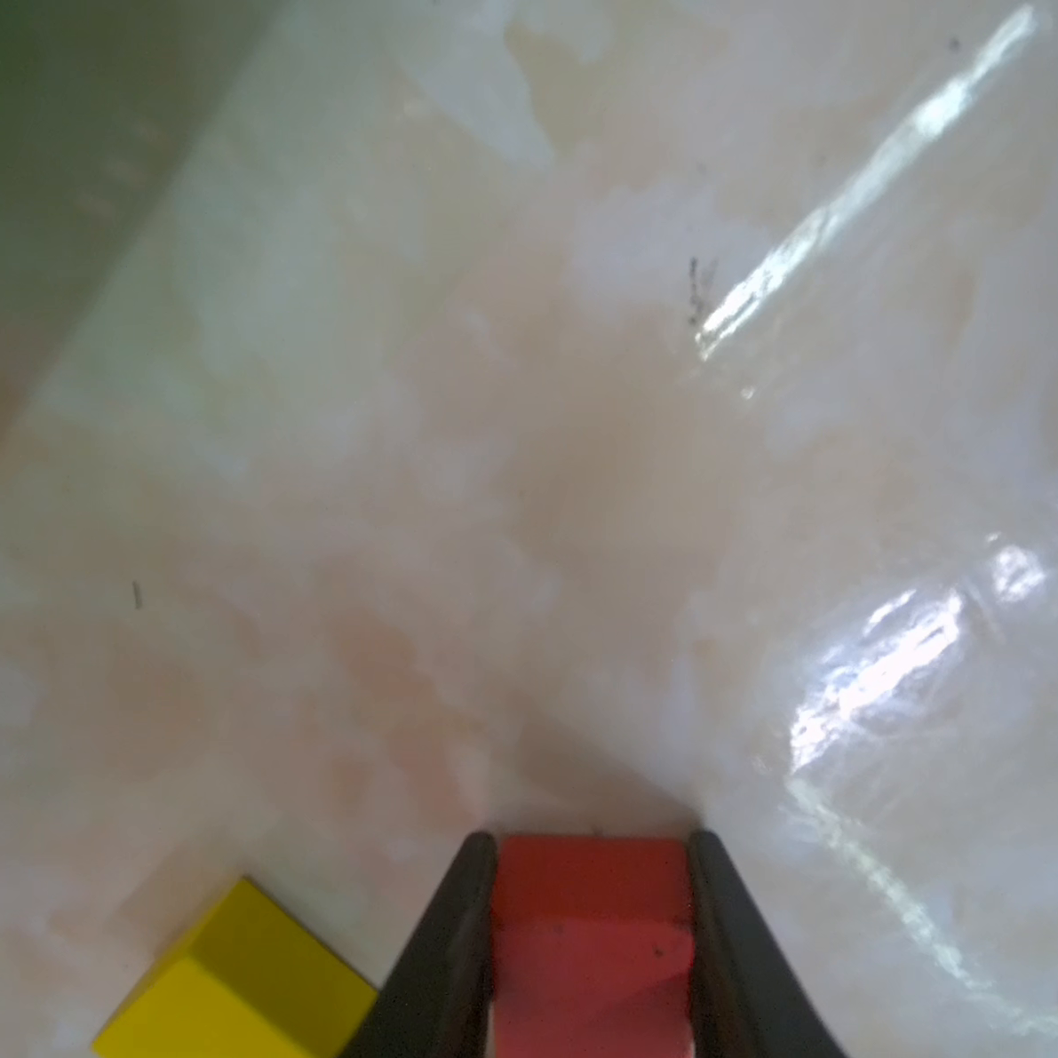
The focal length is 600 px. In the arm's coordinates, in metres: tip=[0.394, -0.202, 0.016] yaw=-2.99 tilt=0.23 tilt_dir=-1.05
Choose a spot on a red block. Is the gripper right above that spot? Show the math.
Red block: pixel (590, 958)
Where the gripper would land: (591, 859)
Error right in the picture ≈ 0.001 m
Error up in the picture ≈ -0.005 m
Picture right, in the arm's axes = (cos(yaw), sin(yaw)) = (cos(-2.99), sin(-2.99)) = (-0.989, -0.151)
Picture up, in the arm's axes = (-sin(yaw), cos(yaw)) = (0.151, -0.989)
Move = error right × picture right + error up × picture up = 0.001 × (-0.989, -0.151) + (-0.005) × (0.151, -0.989) = (-0.002, 0.005) m
New position = tip + move = (0.394, -0.202) + (-0.002, 0.005) = (0.392, -0.197) m
Distance to move = √((-0.002)² + 0.005²) = 0.005 m
Lined up (within 0.02 m)? 0.005 < 0.02, so yes
